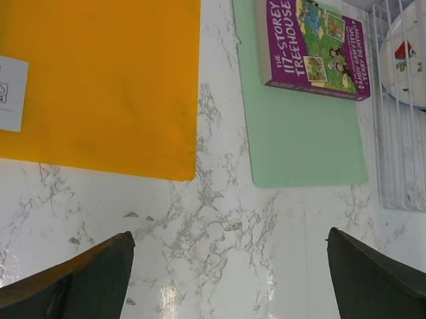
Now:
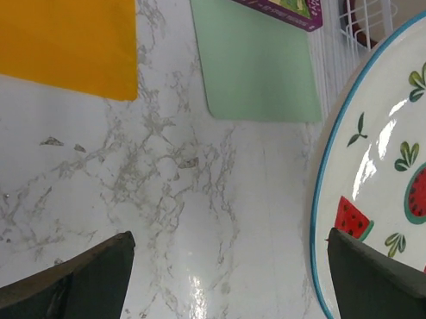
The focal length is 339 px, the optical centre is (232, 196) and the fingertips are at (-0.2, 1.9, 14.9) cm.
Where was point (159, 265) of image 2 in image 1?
[203, 308]
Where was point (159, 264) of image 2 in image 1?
[203, 307]
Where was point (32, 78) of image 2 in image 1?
[121, 171]
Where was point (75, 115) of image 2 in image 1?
[148, 194]
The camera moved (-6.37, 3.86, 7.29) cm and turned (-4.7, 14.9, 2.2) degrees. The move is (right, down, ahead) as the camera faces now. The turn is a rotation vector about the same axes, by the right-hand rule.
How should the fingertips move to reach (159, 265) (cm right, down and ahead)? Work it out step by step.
In image 1: (203, 308)
Lens distortion: small
With the camera's turn undone = (203, 308) rotated by (4.7, -14.9, -2.2) degrees = (116, 286)
Disparity in x = 116 - 159 = -43 px
Pixels from centre = 116 - 232 = -116 px
Depth = (focal length · move right - pixels from centre · move ahead) / disparity = (339 · (-6.37) - (-116) · 7.29) / (-43) = (-2159.43 - (-845.64)) / (-43) = -1313.79 / (-43) = 30.6 cm
Right of the camera = (x - centre x) · depth / focal length = (159 - 232) · 30.6 / 339 = -6.6 cm
Down from the camera = (y - centre y) · depth / focal length = (265 - 196) · 30.6 / 339 = 6.2 cm
Offset = (right, down, depth) - fingertips = (-6.6, 6.2, 30.6) - (-0.2, 1.9, 14.9) = (-6.4, 4.3, 15.7) cm
Between the fingers? no
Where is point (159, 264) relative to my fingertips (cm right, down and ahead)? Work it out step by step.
In image 1: (203, 307)
Lens distortion: small
With the camera's turn undone = (203, 307) rotated by (4.7, -14.9, -2.2) degrees = (116, 285)
Disparity in x = 116 - 159 = -43 px
Pixels from centre = 116 - 232 = -116 px
Depth = (focal length · move right - pixels from centre · move ahead) / disparity = (339 · (-6.37) - (-116) · 7.29) / (-43) = (-2159.43 - (-845.64)) / (-43) = -1313.79 / (-43) = 30.6 cm
Right of the camera = (x - centre x) · depth / focal length = (159 - 232) · 30.6 / 339 = -6.6 cm
Down from the camera = (y - centre y) · depth / focal length = (264 - 196) · 30.6 / 339 = 6.1 cm
Offset = (right, down, depth) - fingertips = (-6.6, 6.1, 30.6) - (-0.2, 1.9, 14.9) = (-6.4, 4.2, 15.7) cm
Between the fingers? no
